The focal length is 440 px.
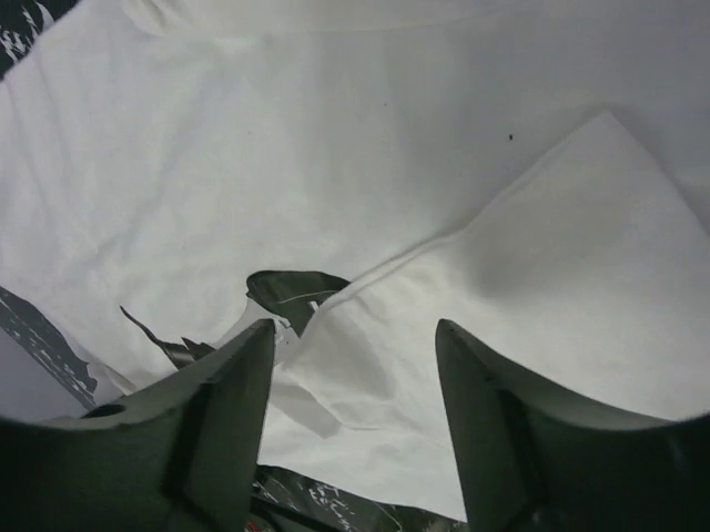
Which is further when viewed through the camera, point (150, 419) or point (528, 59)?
point (528, 59)

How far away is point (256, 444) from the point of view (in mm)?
118

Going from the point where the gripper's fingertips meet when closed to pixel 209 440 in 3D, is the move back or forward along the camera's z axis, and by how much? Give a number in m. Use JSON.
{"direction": "back", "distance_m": 0.068}

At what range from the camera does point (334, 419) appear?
29.7 cm

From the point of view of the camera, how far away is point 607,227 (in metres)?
0.13

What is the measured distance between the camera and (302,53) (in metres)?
0.14

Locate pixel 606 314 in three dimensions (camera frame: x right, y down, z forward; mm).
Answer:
(85, 15, 148)

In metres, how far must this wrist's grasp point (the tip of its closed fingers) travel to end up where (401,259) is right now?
0.04

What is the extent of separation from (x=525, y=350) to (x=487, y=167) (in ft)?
0.27

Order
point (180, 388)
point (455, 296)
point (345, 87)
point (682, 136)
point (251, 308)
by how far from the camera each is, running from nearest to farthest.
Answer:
point (180, 388) → point (682, 136) → point (345, 87) → point (455, 296) → point (251, 308)

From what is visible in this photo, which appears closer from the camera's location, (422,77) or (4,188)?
(422,77)

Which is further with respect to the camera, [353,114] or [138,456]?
[353,114]

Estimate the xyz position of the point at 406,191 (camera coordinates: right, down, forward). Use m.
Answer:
(0.017, -0.028, 0.154)

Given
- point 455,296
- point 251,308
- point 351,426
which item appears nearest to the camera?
point 455,296

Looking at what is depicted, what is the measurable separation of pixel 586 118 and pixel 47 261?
40.2cm

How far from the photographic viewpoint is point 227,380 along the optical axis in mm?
92

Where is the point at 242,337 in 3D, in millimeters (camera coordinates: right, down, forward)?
(-33, 19, 122)

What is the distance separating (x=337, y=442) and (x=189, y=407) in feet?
0.87

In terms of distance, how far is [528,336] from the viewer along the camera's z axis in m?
0.17

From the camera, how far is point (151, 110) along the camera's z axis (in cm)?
18.6

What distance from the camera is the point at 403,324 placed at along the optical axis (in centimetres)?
20.1

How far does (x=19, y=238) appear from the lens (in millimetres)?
354

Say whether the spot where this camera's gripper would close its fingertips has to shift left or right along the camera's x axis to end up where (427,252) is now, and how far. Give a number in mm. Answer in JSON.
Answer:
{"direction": "right", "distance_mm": 28}

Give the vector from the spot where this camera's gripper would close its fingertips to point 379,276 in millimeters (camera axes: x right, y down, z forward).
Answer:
(11, -17, 39)

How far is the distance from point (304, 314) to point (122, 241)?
134mm

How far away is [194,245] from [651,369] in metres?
0.22

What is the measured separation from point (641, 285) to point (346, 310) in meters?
0.12
